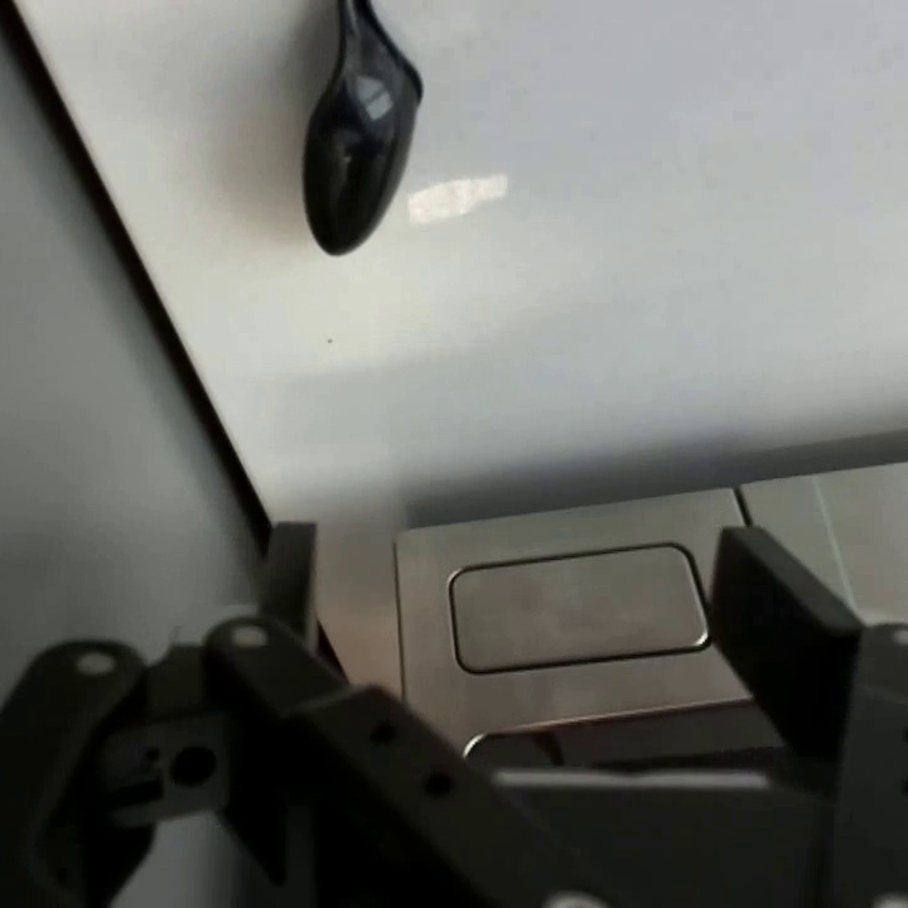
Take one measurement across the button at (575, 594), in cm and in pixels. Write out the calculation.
Real size ≈ 3.0 cm
Opposite edges: (571, 556), (583, 663)
Size in pixels = √((583 - 571)² + (663 - 556)²) = 108 px
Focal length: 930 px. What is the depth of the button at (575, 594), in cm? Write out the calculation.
Depth = focal length · real size / size in pixels = 930 · 3.0 / 108 = 25.8 cm
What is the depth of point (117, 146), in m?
0.203
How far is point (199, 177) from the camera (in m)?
0.209
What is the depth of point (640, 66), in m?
0.189
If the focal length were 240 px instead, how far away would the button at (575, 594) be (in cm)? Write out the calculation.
Depth = focal length · real size / size in pixels = 240 · 3.0 / 108 = 6.7 cm
